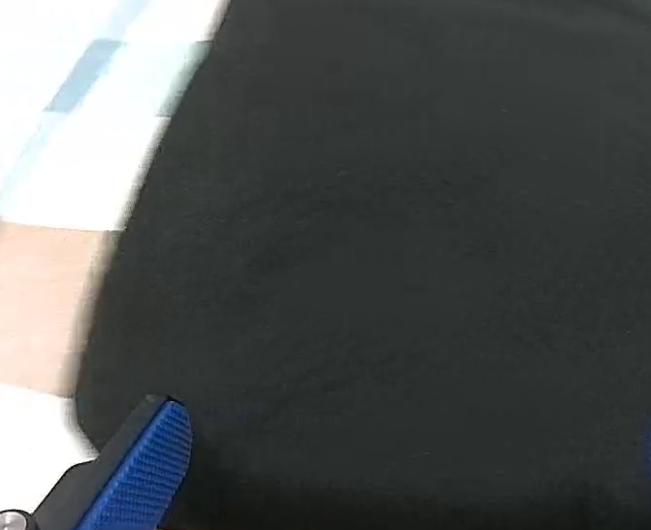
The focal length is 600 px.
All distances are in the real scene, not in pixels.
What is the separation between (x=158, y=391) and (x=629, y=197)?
0.182 meters

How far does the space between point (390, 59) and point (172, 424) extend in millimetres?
204

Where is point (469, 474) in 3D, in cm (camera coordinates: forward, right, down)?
(14.6, 3.6, 5.5)

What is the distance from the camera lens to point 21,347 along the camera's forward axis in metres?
0.186

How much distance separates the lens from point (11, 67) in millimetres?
1253

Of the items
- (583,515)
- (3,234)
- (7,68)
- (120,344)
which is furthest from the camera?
(7,68)

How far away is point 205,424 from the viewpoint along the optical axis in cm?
15.4

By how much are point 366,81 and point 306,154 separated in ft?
0.185

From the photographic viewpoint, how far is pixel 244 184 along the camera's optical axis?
21.0cm

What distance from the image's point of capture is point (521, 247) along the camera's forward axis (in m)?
0.194

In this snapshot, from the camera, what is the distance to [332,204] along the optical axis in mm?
204

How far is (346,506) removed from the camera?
14.3 cm

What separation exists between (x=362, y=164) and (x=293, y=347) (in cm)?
8.0

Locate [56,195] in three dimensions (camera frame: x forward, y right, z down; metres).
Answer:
(0.234, -0.114, -0.028)

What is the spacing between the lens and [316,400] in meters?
0.159

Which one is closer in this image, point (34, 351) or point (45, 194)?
point (34, 351)

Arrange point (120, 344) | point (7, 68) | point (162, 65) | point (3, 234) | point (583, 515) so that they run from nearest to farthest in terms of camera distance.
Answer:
point (583, 515) < point (120, 344) < point (3, 234) < point (162, 65) < point (7, 68)

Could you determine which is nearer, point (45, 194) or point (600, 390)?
point (600, 390)

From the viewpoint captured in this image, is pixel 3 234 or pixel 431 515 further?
pixel 3 234

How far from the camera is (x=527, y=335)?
6.76 inches

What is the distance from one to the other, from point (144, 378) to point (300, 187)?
86 millimetres

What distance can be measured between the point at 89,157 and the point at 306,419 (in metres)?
0.161

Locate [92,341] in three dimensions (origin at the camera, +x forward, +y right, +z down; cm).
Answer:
(17.2, -7.1, 2.3)
